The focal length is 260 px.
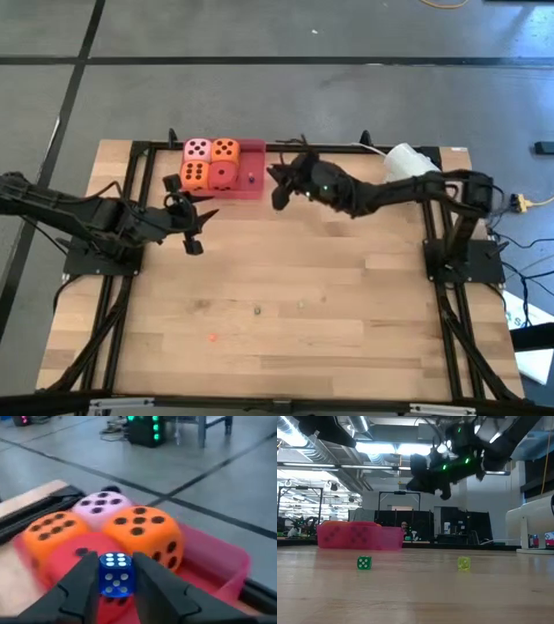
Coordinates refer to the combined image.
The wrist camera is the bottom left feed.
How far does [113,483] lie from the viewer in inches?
103.64

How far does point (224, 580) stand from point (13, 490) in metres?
2.890

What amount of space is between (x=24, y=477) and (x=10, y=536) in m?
2.908

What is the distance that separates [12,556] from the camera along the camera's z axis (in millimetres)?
419

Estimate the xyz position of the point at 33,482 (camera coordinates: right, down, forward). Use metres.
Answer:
(-1.233, -0.448, 2.864)

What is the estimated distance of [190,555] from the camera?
350mm

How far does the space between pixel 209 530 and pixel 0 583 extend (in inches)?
64.37

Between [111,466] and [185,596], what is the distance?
3.065 m

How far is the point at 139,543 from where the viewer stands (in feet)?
0.963

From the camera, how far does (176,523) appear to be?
1.081 ft

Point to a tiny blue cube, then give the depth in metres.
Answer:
(117,575), 0.102 metres

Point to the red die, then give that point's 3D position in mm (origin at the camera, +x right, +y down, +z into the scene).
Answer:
(78, 549), at (-68, 34, 284)

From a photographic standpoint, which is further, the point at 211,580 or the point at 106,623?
the point at 211,580

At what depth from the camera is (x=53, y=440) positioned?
14.248 ft

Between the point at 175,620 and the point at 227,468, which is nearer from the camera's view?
the point at 175,620

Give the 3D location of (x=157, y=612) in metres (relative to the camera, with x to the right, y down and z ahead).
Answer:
(0.005, 0.027, 0.078)

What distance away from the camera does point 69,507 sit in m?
0.526

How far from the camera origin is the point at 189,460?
290.3 cm

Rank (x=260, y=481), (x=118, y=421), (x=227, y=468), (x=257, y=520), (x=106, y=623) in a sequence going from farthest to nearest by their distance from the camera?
1. (x=118, y=421)
2. (x=227, y=468)
3. (x=260, y=481)
4. (x=257, y=520)
5. (x=106, y=623)
